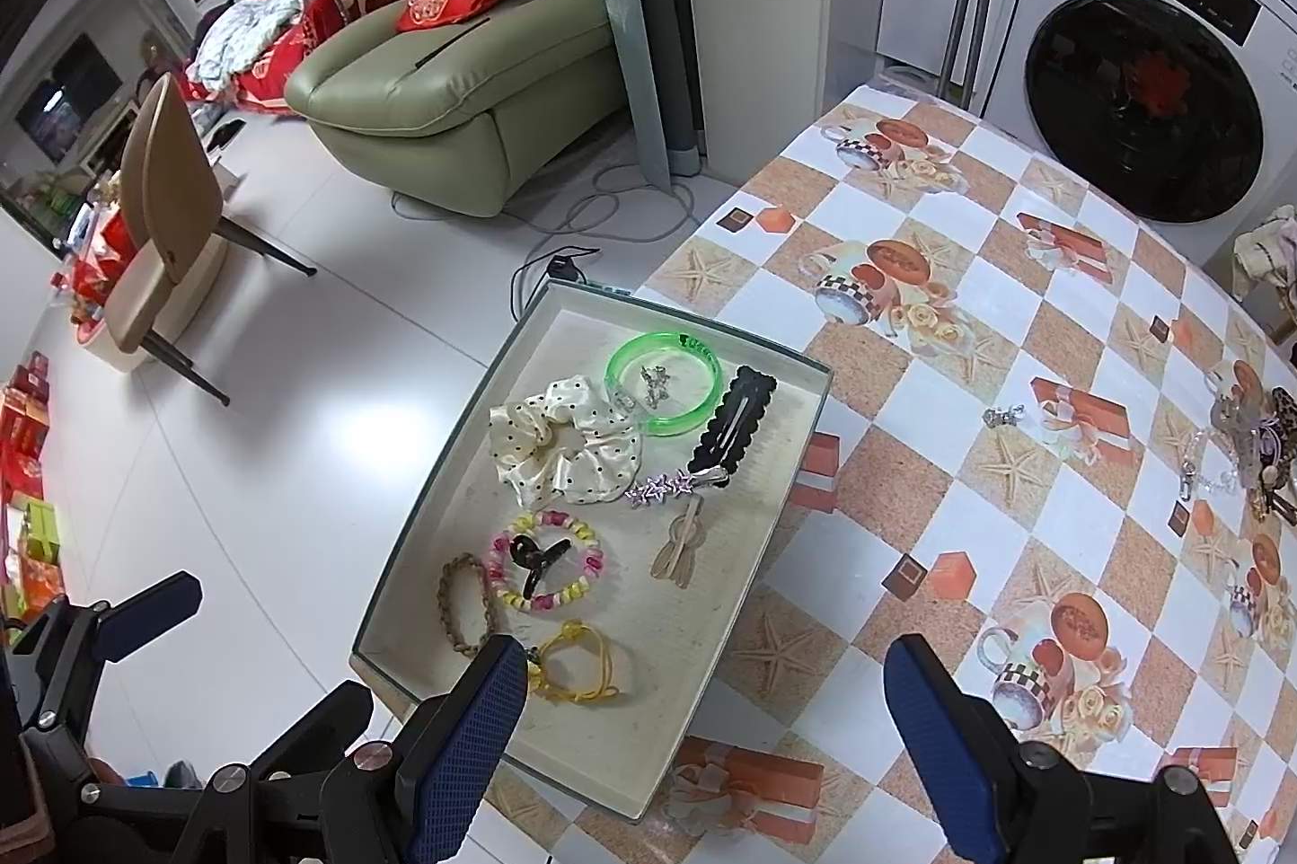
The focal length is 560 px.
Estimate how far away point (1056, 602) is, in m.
0.309
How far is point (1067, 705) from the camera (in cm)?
28.9
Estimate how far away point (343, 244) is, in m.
1.217
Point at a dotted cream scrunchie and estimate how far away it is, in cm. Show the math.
Location: (541, 471)
Edge pixels: (494, 457), (640, 430)
Apparent size = sqrt((640 - 494)^2 + (457 - 430)^2) = 148 px
True size: about 9.3 cm
Depth = focal length * true size / apparent size = 560 * 9.3 / 148 = 35.2 cm
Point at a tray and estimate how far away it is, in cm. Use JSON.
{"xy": [611, 751], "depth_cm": 30.3}
